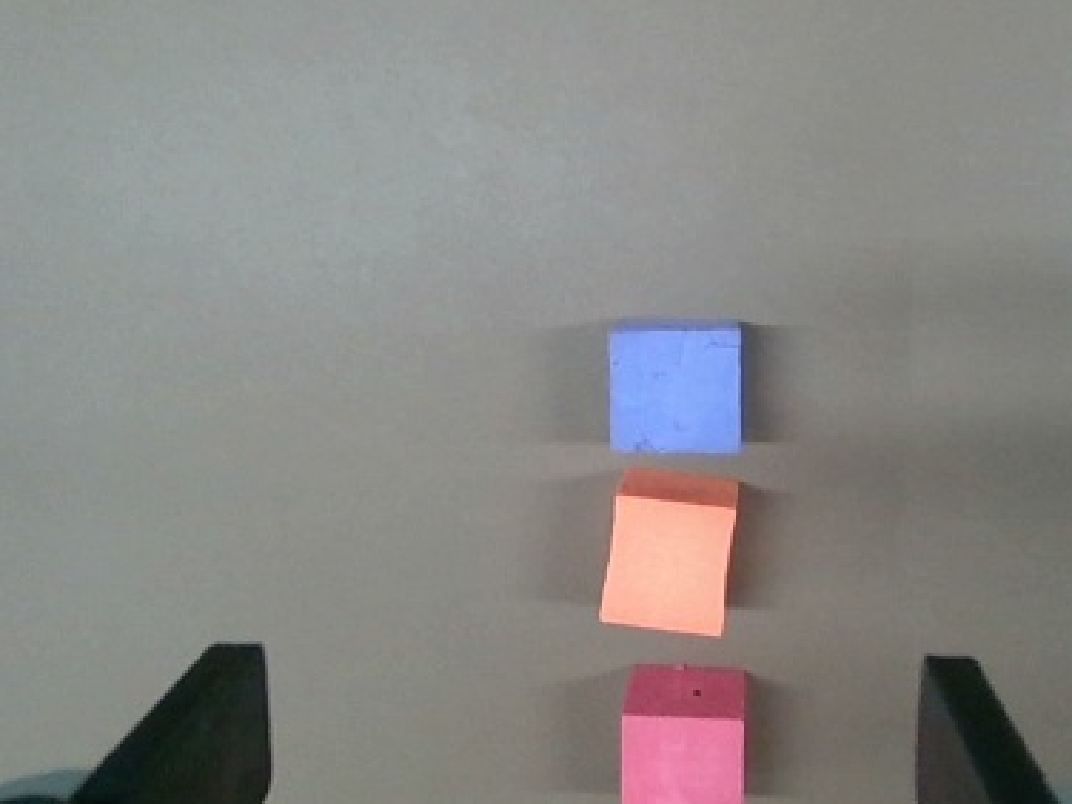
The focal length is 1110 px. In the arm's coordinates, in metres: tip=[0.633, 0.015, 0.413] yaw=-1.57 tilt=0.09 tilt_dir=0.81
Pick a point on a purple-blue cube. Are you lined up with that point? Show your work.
Purple-blue cube: at (677, 372)
Where the gripper would land: (696, 413)
Offset right in the picture ≈ -0.008 m
Offset up in the picture ≈ 0.019 m
Picture right, in the arm's axes = (cos(yaw), sin(yaw)) = (cos(-1.57), sin(-1.57)) = (0.001, -1.000)
Picture up, in the arm's axes = (-sin(yaw), cos(yaw)) = (1.000, 0.001)
Move = offset right × picture right + offset up × picture up = -0.008 × (0.001, -1.000) + 0.019 × (1.000, 0.001) = (0.019, 0.008) m
Target = tip + move = (0.633, 0.015) + (0.019, 0.008) = (0.652, 0.023) m
Distance to move = √(0.019² + 0.008²) = 0.021 m
Lined up (within 0.02 m)? 0.021 ≥ 0.02, so no
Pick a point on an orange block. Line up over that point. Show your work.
Orange block: at (671, 517)
Where the gripper would land: (696, 413)
Offset right in the picture ≈ -0.013 m
Offset up in the picture ≈ -0.050 m
Picture right, in the arm's axes = (cos(yaw), sin(yaw)) = (cos(-1.57), sin(-1.57)) = (0.001, -1.000)
Picture up, in the arm's axes = (-sin(yaw), cos(yaw)) = (1.000, 0.001)
Move = offset right × picture right + offset up × picture up = -0.013 × (0.001, -1.000) + (-0.050) × (1.000, 0.001) = (-0.050, 0.013) m
Target = tip + move = (0.633, 0.015) + (-0.050, 0.013) = (0.583, 0.028) m
Distance to move = √((-0.050)² + 0.013²) = 0.052 m
Lined up before the move (within 0.02 m)? 0.052 ≥ 0.02, so no
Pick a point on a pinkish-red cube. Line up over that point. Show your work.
Pinkish-red cube: at (685, 714)
Where the gripper would land: (696, 413)
Offset right in the picture ≈ -0.008 m
Offset up in the picture ≈ -0.149 m
Picture right, in the arm's axes = (cos(yaw), sin(yaw)) = (cos(-1.57), sin(-1.57)) = (0.001, -1.000)
Picture up, in the arm's axes = (-sin(yaw), cos(yaw)) = (1.000, 0.001)
Move = offset right × picture right + offset up × picture up = -0.008 × (0.001, -1.000) + (-0.149) × (1.000, 0.001) = (-0.149, 0.008) m
Target = tip + move = (0.633, 0.015) + (-0.149, 0.008) = (0.484, 0.023) m
Distance to move = √((-0.149)² + 0.008²) = 0.149 m
Lined up before the move (within 0.02 m)? 0.149 ≥ 0.02, so no
